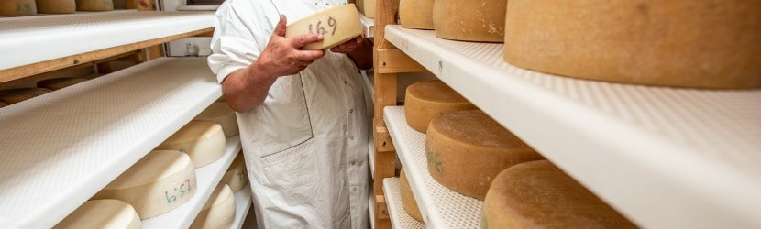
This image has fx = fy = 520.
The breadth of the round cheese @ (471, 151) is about 26 cm.
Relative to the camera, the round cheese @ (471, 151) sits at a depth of 112 cm.
